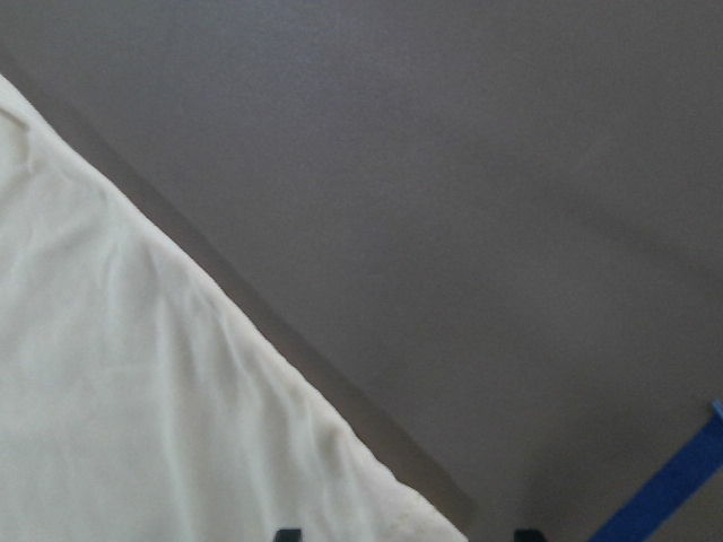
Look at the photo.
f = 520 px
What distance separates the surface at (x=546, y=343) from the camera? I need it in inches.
6.2 inches

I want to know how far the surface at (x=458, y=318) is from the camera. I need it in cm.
16.5 centimetres

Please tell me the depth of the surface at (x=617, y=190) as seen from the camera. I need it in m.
0.158 metres

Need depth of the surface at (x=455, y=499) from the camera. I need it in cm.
15.8 centimetres

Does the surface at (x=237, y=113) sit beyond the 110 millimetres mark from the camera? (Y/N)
Y

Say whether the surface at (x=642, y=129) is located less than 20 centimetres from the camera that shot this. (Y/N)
Y

